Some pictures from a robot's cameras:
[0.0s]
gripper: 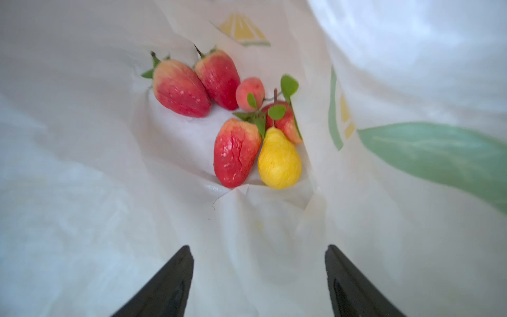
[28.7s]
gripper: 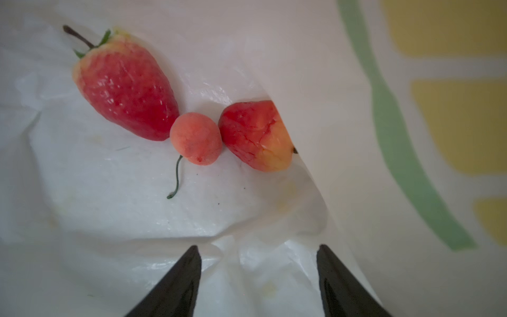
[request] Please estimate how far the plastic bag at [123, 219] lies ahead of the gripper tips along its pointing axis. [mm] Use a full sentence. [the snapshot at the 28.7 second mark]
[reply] Moving straight along its axis, the tool tip reaches the level of the plastic bag at [123, 219] after 44 millimetres.
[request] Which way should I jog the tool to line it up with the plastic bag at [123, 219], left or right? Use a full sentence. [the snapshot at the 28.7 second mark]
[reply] Aligning the TCP with the plastic bag at [123, 219] requires a shift to the left.
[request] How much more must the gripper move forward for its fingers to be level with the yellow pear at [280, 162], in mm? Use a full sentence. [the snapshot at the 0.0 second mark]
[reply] The yellow pear at [280, 162] lies ahead of the gripper tips, along the gripper axis, by 105 millimetres.
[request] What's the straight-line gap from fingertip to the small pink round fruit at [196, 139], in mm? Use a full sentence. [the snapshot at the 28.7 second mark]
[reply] The gap from the gripper tips to the small pink round fruit at [196, 139] is around 84 millimetres.
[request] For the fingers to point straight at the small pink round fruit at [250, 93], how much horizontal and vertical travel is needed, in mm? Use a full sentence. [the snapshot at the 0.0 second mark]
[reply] In its own frame, the gripper should go toward the small pink round fruit at [250, 93] by 8 millimetres left and 51 millimetres up.
